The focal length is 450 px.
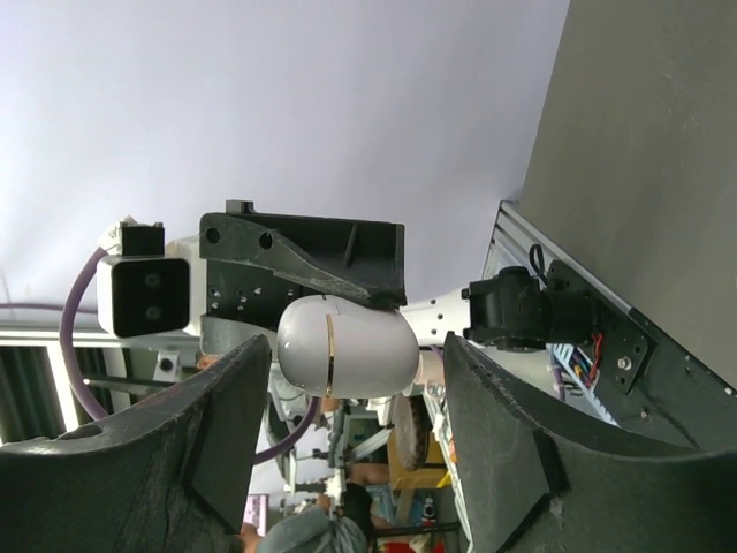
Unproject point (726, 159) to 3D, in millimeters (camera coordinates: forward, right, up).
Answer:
(371, 298, 100)

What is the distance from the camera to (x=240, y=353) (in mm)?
120

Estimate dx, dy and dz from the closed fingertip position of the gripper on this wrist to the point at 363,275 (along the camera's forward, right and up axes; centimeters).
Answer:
(2.1, 0.2, 2.2)

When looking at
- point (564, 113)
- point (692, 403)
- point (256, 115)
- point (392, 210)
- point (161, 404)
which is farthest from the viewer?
point (392, 210)

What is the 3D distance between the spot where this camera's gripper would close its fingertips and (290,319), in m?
0.023

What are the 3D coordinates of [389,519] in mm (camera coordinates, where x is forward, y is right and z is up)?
(3576, 171, -1904)

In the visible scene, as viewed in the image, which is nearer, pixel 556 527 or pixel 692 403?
pixel 556 527

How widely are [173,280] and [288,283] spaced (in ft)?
0.218

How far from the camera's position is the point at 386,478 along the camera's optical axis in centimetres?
302.7

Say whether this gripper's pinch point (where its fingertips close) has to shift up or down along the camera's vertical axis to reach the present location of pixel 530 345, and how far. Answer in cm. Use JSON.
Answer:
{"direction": "down", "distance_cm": 5.0}

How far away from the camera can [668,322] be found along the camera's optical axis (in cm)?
42.6

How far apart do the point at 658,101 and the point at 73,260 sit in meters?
0.851

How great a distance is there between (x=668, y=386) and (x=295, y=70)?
23.73 inches

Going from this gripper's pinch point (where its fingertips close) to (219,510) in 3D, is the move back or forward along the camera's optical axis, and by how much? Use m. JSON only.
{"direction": "back", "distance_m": 0.059}

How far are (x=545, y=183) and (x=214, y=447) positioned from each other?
66.0 centimetres

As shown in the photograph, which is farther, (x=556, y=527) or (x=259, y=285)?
(x=259, y=285)

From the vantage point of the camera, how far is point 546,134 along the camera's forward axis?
65.5 cm

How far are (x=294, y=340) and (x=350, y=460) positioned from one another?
322.7 cm

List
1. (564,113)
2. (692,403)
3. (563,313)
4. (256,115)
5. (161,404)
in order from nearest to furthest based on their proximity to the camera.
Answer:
(161,404)
(692,403)
(563,313)
(564,113)
(256,115)

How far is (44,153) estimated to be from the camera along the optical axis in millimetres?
659

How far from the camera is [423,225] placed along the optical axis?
31.26 inches

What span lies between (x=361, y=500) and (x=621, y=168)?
2.908 meters

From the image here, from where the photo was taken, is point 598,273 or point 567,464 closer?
point 567,464

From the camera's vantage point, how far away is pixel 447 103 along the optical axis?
69.5 cm

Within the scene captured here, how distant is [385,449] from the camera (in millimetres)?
3241

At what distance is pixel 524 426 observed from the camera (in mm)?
76

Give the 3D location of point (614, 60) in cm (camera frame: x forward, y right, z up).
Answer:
(51.1, 28.2, 25.2)
